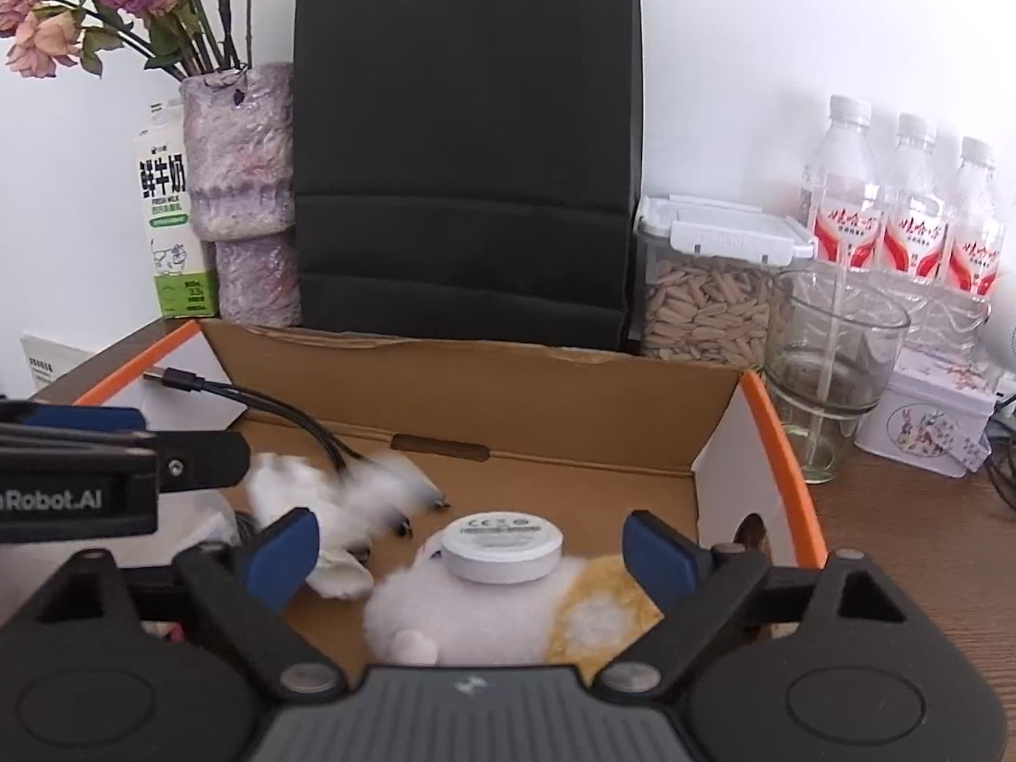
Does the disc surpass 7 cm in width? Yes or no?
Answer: no
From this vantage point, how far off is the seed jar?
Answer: 33.0 cm
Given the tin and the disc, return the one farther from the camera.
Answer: the tin
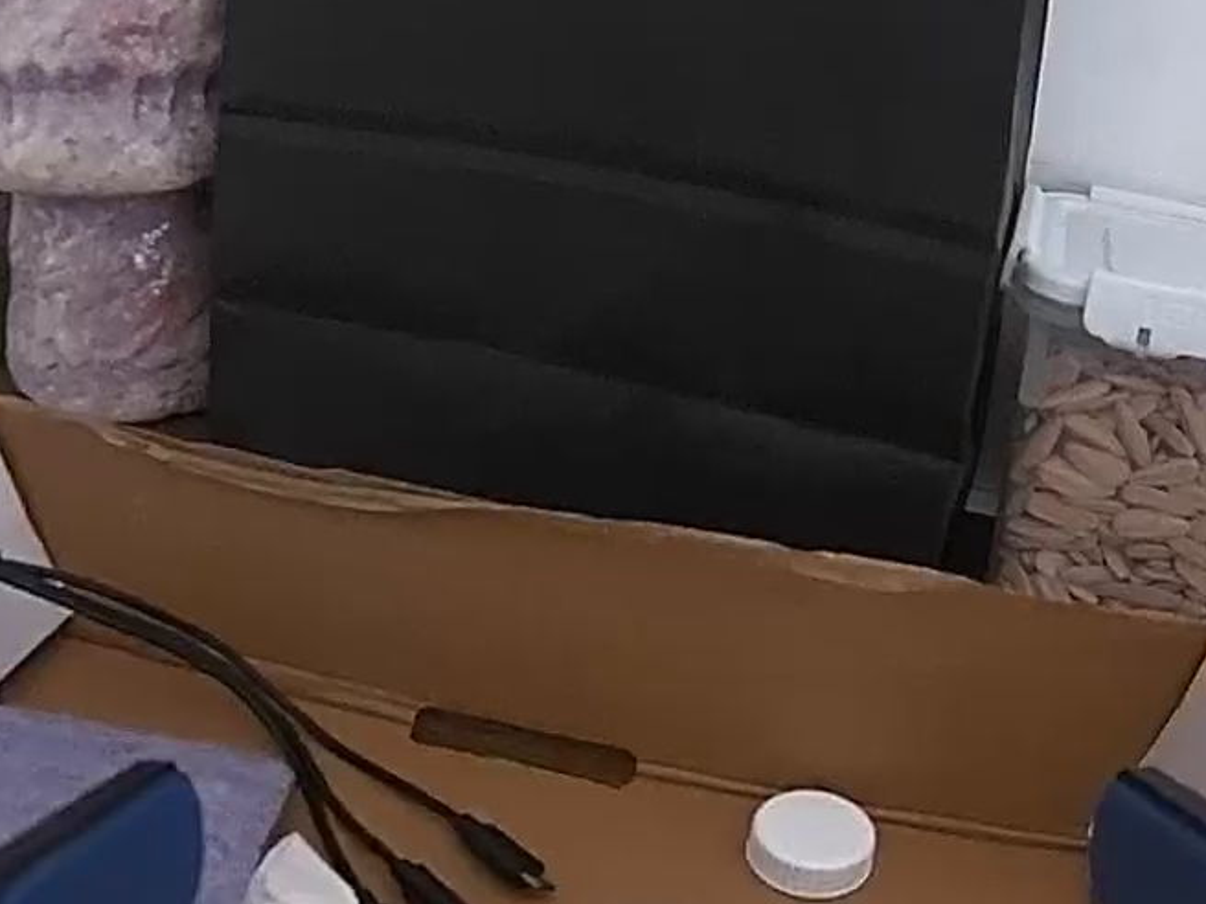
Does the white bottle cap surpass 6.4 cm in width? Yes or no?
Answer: no
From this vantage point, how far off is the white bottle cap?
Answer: 31.2 cm
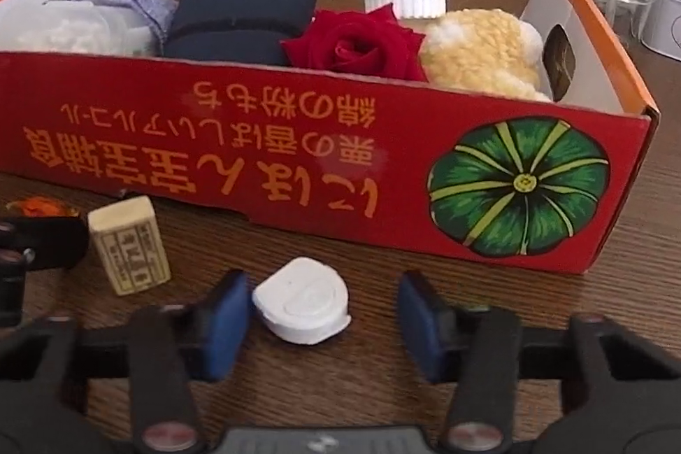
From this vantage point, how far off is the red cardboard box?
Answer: 18.4 cm
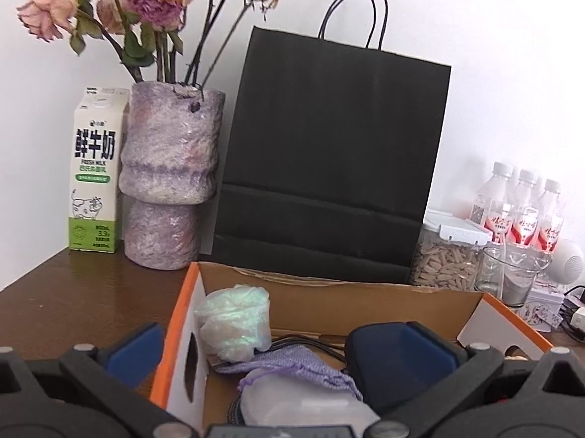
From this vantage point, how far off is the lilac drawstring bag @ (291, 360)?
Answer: 23.6 cm
